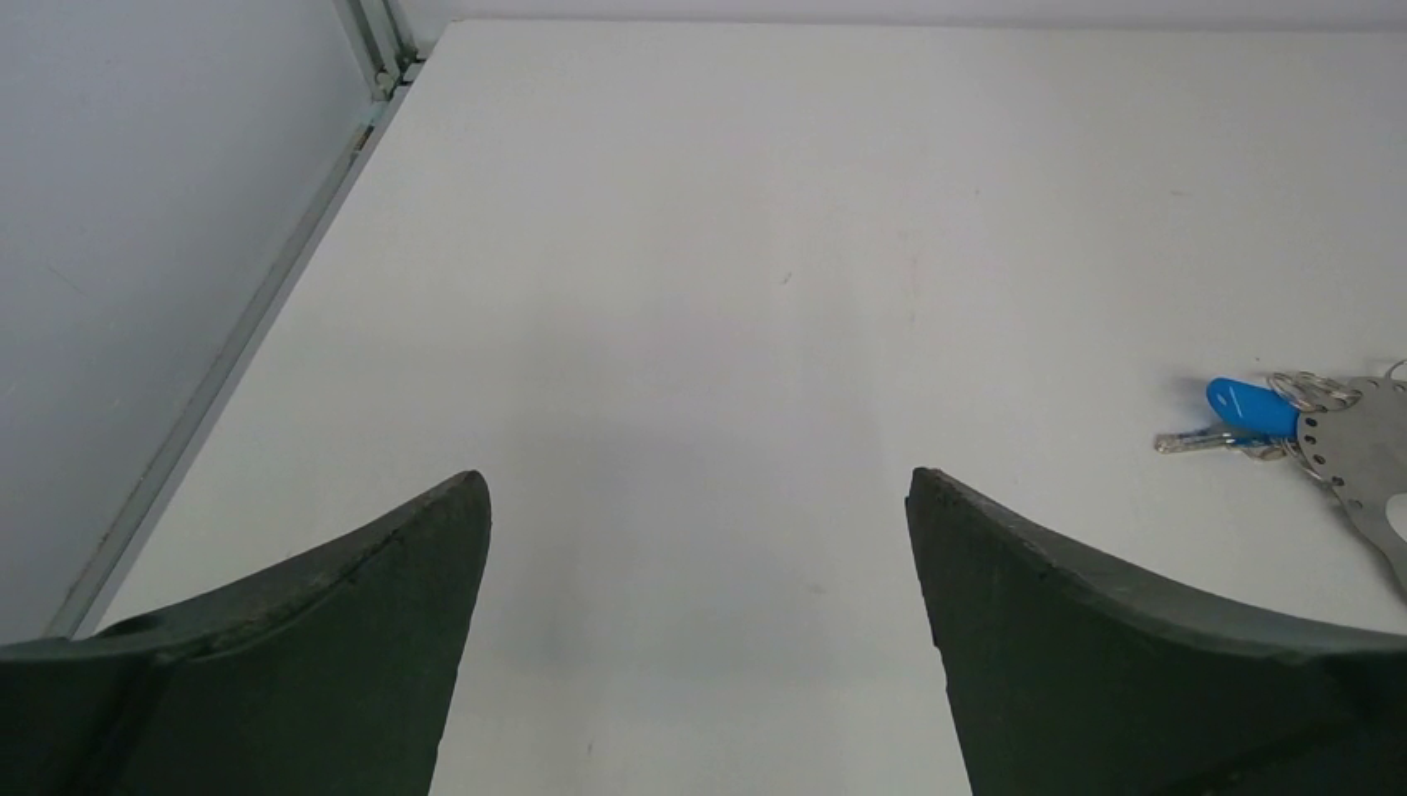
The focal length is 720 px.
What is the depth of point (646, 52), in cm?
47.3
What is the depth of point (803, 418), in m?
0.29
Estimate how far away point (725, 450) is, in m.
0.29
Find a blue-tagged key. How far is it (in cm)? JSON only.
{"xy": [1248, 405], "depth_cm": 27.9}
